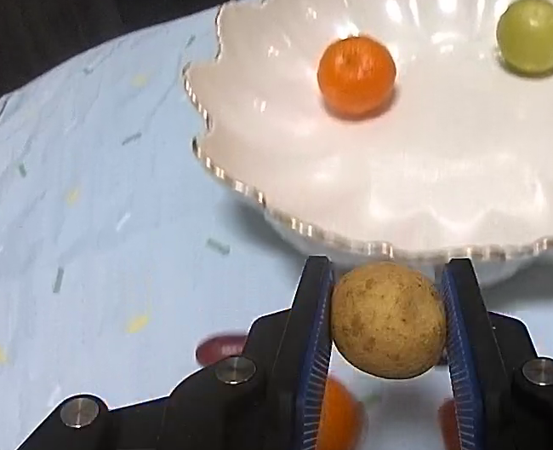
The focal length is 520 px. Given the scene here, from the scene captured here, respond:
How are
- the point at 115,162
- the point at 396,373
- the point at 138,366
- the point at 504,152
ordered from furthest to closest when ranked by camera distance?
the point at 115,162
the point at 504,152
the point at 138,366
the point at 396,373

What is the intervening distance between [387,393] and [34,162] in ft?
0.953

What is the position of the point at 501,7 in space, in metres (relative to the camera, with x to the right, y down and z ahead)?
(0.156, -0.152, 0.318)

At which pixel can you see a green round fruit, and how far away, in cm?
[533, 34], 27.0 cm

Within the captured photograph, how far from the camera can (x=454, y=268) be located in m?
0.113

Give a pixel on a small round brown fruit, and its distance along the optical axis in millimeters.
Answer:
(389, 317), 104 millimeters

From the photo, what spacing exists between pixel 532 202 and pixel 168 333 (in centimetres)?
19.4

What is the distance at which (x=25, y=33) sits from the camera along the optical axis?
0.570 m

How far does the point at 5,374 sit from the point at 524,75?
36.1 cm

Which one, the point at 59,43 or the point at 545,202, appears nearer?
the point at 545,202

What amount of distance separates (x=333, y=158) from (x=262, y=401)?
22.3cm

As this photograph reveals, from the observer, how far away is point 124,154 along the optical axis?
13.49 inches

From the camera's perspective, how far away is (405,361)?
0.349 feet

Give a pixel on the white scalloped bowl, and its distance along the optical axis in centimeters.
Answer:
[446,234], 24.3 centimeters

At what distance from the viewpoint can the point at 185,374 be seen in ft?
0.783

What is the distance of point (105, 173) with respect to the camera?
33.4cm

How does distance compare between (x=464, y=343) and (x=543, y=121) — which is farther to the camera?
(x=543, y=121)

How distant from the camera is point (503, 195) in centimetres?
24.9

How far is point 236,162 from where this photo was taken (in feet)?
0.807

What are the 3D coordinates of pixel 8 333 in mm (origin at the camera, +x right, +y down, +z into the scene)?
(-157, 67, 270)
